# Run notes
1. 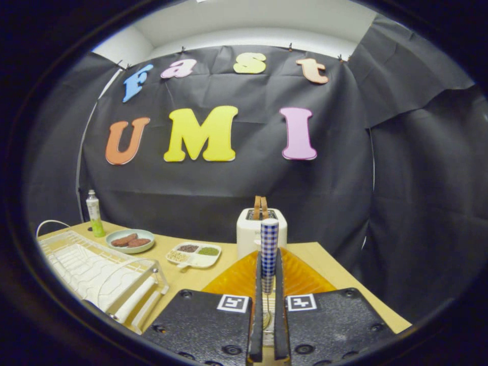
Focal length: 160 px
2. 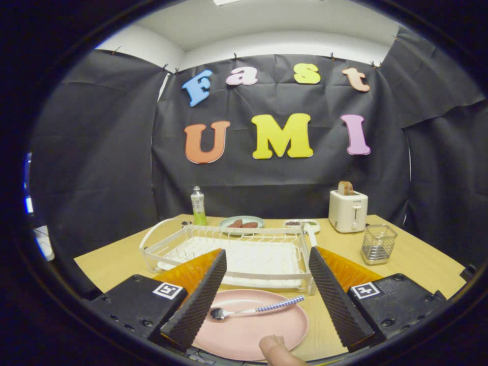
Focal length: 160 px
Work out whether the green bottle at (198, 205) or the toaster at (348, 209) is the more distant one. The green bottle.
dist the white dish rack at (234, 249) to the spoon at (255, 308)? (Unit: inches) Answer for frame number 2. 11.0 inches.
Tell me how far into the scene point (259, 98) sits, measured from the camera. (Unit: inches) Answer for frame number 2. 37.2 inches.
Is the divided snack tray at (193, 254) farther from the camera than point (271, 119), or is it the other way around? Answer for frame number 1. Point (271, 119).
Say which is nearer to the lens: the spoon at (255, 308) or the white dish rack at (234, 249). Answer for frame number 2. The spoon.
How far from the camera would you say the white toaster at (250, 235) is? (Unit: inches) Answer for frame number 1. 14.1 inches.
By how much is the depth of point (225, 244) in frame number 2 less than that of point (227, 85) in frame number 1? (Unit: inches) 9.3 inches.
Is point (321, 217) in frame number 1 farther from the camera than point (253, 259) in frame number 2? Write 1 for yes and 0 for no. 1
